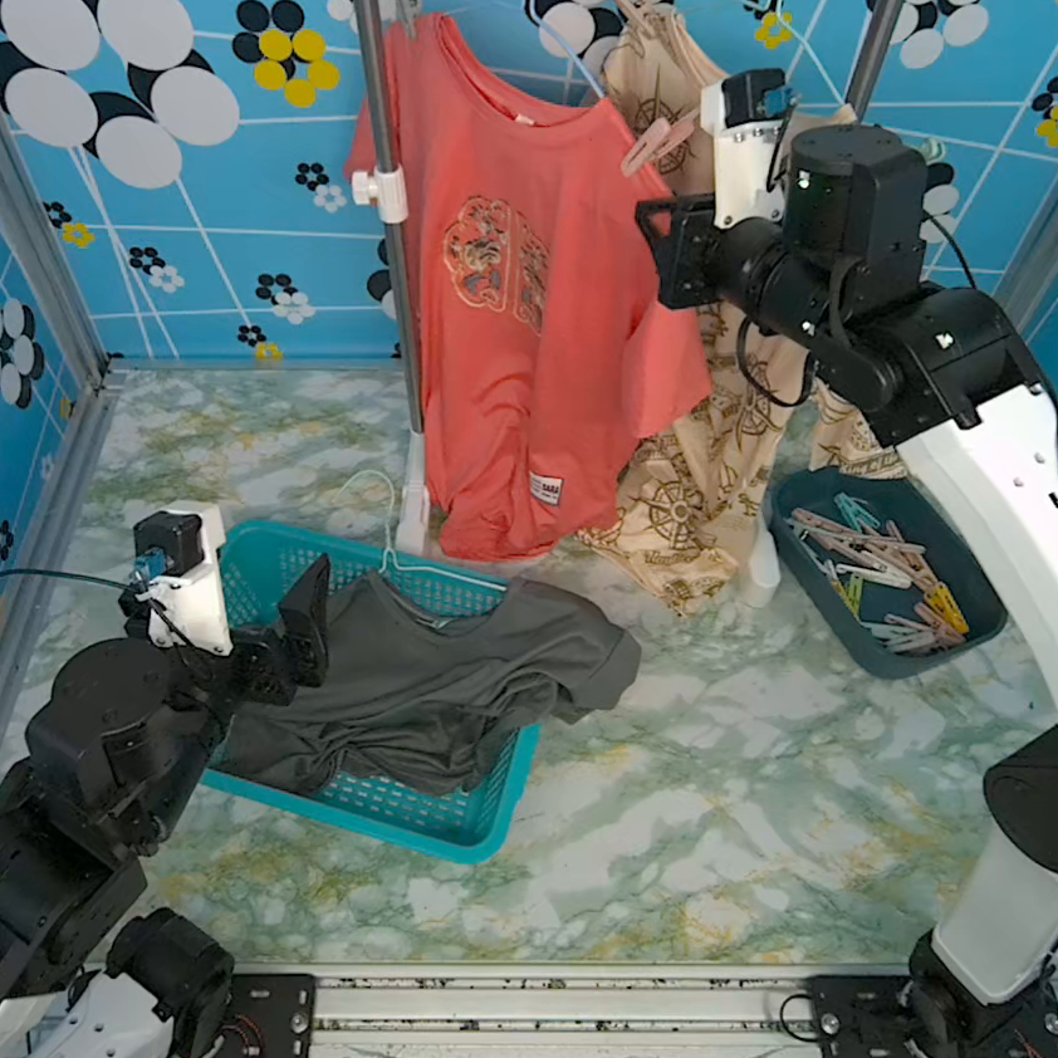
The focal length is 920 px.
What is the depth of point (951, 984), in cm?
65.4
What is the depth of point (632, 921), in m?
0.804
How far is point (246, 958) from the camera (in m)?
0.789
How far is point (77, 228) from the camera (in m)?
1.116
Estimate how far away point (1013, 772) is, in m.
0.495
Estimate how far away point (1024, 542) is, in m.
0.458
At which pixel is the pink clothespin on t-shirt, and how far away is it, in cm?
(645, 10), 82.1 cm
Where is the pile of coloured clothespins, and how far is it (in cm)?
(876, 572), 101.5 cm
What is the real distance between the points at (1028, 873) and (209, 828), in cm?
66.1
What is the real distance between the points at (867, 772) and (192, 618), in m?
0.670
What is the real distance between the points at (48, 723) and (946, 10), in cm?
99.1
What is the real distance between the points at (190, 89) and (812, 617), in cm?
86.6
